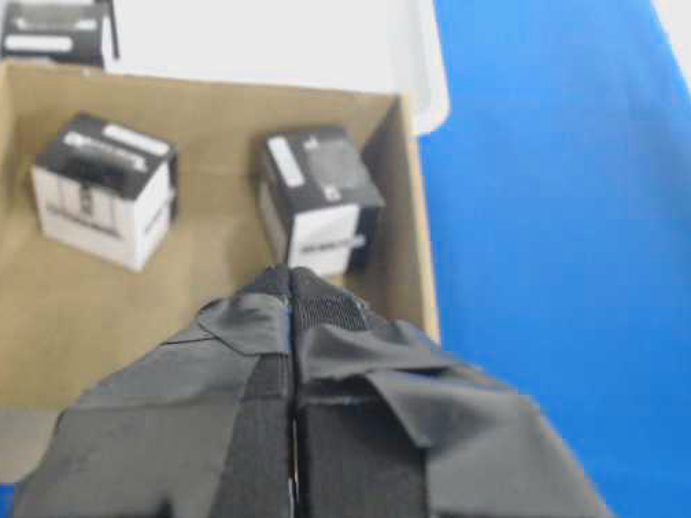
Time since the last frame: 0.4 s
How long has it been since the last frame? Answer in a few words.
0.4 s
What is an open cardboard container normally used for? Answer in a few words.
Holding or carrying things
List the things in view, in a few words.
Small black and white boxes, open cardboard box, white tray or lid, blue surface, dark gripper fingers
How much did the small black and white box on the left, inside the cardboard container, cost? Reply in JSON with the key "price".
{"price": "can't tell from the photo"}
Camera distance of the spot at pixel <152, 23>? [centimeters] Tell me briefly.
Maybe 57.2 centimetres.
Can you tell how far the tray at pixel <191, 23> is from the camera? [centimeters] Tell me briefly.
Close to 57.9 centimetres.
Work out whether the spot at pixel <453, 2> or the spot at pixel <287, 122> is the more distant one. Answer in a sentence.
The spot at pixel <453, 2> is the farther one.
